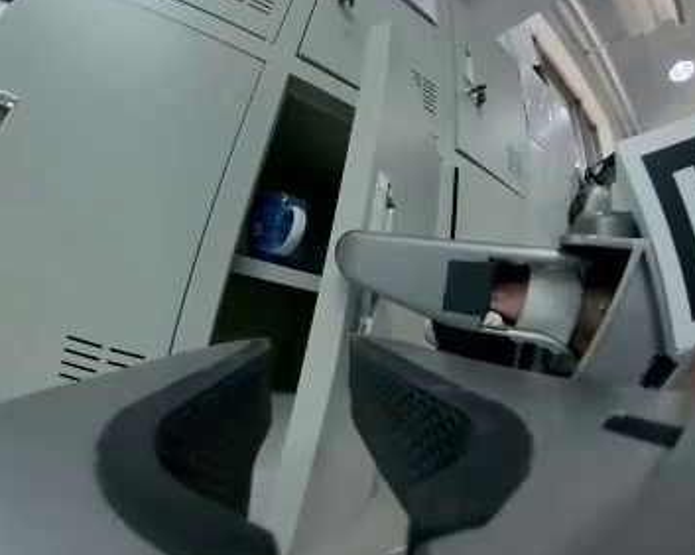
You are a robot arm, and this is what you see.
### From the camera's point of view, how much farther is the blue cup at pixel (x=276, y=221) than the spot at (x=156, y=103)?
15 cm.

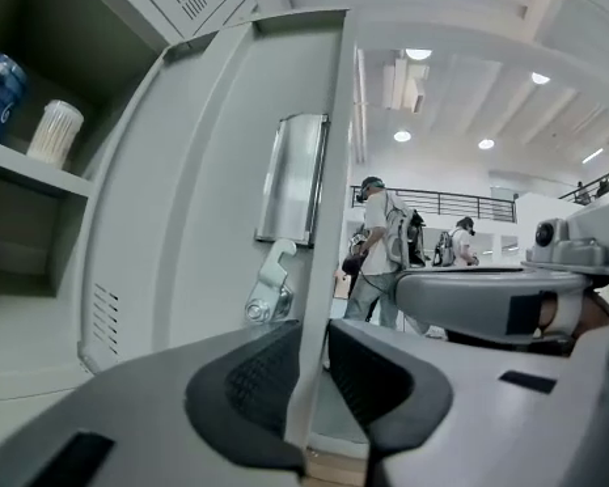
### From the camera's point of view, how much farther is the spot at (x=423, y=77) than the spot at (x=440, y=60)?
47 cm.

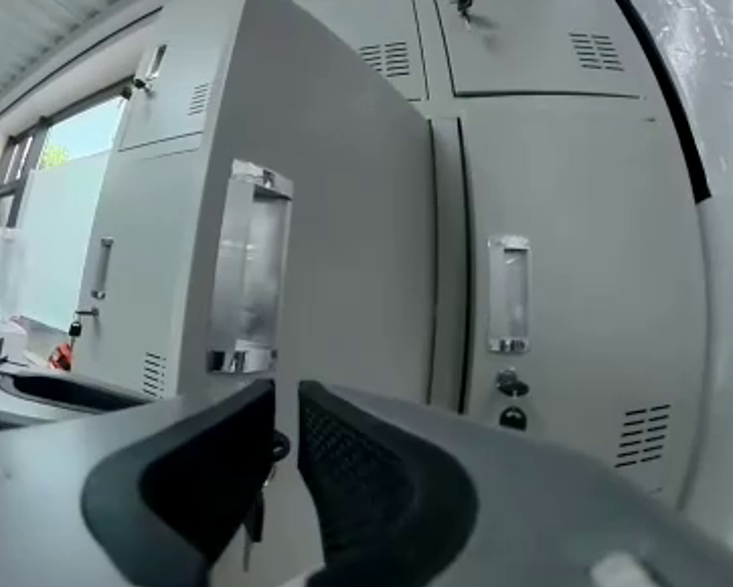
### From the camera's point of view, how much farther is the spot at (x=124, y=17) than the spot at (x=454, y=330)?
63 cm.

